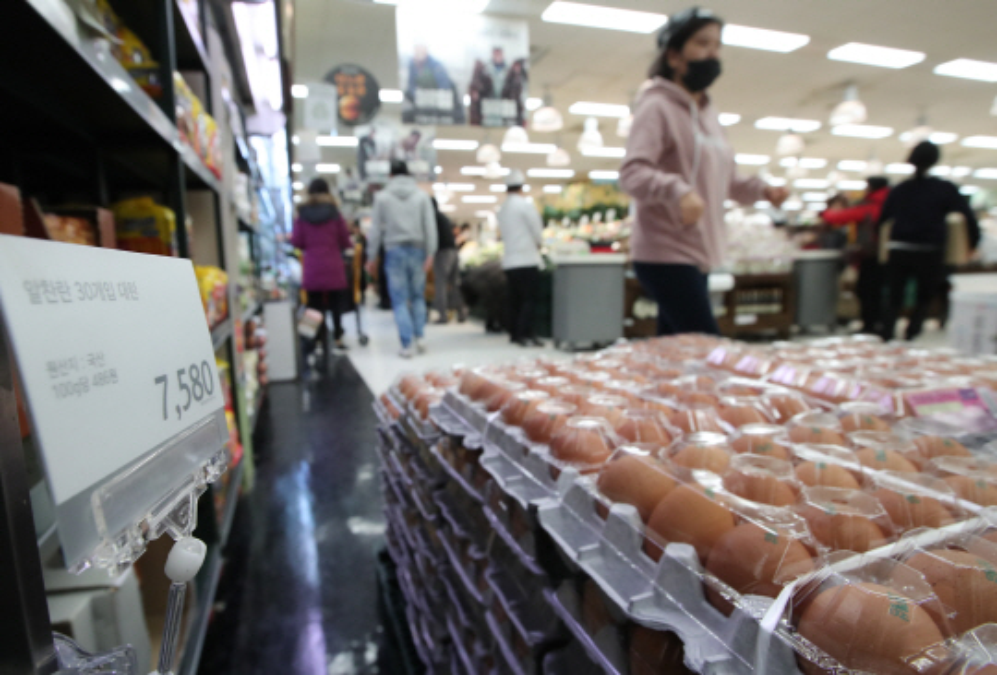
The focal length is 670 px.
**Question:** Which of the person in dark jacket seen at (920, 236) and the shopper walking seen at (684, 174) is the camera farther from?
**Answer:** the person in dark jacket

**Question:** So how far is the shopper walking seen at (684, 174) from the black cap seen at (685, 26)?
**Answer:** ~0.49 m

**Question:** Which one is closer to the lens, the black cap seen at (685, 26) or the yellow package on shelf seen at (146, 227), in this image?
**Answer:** the yellow package on shelf

